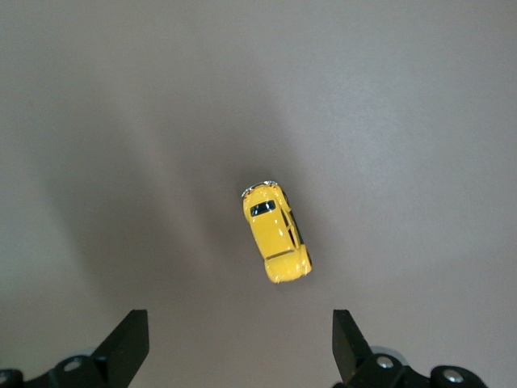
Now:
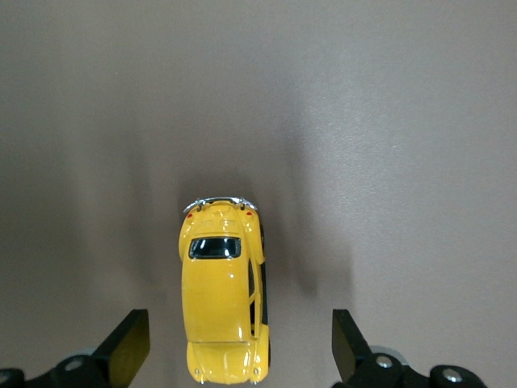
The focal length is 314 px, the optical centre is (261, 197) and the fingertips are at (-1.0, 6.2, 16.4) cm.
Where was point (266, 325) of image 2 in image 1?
[303, 244]
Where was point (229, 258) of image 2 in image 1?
[271, 210]
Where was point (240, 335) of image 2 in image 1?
[288, 248]
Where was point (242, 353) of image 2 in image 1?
[293, 258]
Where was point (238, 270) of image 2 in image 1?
[277, 215]
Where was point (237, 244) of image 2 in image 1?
[272, 203]
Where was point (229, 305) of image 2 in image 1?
[278, 235]
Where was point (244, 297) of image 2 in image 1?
[284, 228]
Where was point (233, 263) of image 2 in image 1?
[273, 213]
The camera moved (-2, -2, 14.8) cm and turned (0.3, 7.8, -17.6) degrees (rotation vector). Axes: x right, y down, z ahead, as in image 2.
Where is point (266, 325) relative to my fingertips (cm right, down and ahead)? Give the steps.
Match in image 1: (303, 244)
Lens distortion: small
With the camera's turn undone = (303, 244) rotated by (-0.3, -7.8, 17.6) degrees = (244, 249)
Disparity in y = 249 − 325 = -76 px
Pixels from centre = 249 − 197 = 52 px
Depth = (focal length × move down − pixels from centre × move ahead) ÷ disparity = (314 × (-2) − 52 × 14.8) ÷ (-76) = (-628 − 769.6) ÷ (-76) = -1397.6 ÷ (-76) = 18.4 cm
Right of the camera = (x − centre x) × depth ÷ focal length = (266 − 261) × 18.4 ÷ 314 = 0.3 cm
Down from the camera = (y − centre y) × depth ÷ focal length = (325 − 197) × 18.4 ÷ 314 = 7.5 cm
From the fingertips = (right, down, depth) − fingertips = (0.3, 7.5, 18.4) − (-1.0, 6.2, 16.4) = (1.3, 1.3, 2.0) cm
Between the fingers? no
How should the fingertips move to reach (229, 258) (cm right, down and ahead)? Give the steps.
Match in image 1: (271, 210)
Lens distortion: small
With the camera's turn undone = (271, 210) rotated by (-0.3, -7.8, 17.6) degrees = (224, 208)
Disparity in y = 208 − 258 = -50 px
Pixels from centre = 208 − 197 = 11 px
Depth = (focal length × move down − pixels from centre × move ahead) ÷ disparity = (314 × (-2) − 11 × 14.8) ÷ (-50) = (-628 − 162.8) ÷ (-50) = -790.8 ÷ (-50) = 15.8 cm
Right of the camera = (x − centre x) × depth ÷ focal length = (229 − 261) × 15.8 ÷ 314 = -1.6 cm
Down from the camera = (y − centre y) × depth ÷ focal length = (258 − 197) × 15.8 ÷ 314 = 3.1 cm
From the fingertips = (right, down, depth) − fingertips = (-1.6, 3.1, 15.8) − (-1.0, 6.2, 16.4) = (-0.6, -3.1, -0.6) cm
Between the fingers? no
